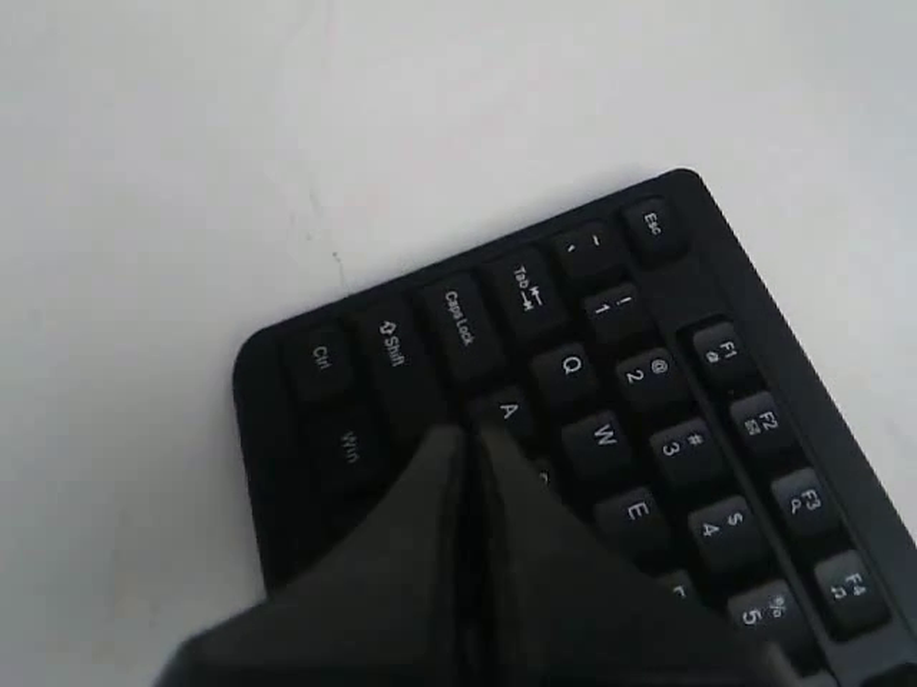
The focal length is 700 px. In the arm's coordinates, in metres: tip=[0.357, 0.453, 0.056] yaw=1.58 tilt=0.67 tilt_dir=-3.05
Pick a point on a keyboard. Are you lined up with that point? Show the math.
Keyboard: at (616, 329)
Spot straight below the gripper: (475, 522)
Error right in the image ≈ 0.035 m
Error up in the image ≈ 0.047 m
Image right, in the arm's axes = (cos(yaw), sin(yaw)) = (cos(1.58), sin(1.58)) = (-0.009, 1.000)
Image up, in the arm's axes = (-sin(yaw), cos(yaw)) = (-1.000, -0.009)
Move = error right * image right + error up * image up = 0.035 * (-0.009, 1.000) + 0.047 * (-1.000, -0.009) = (-0.047, 0.035) m
Goal = tip + move = (0.357, 0.453) + (-0.047, 0.035) = (0.310, 0.488) m
Distance to move = sqrt((-0.047)^2 + 0.035^2) = 0.059 m
Lined up (within 0.02 m)? 0.059 >= 0.02, so no
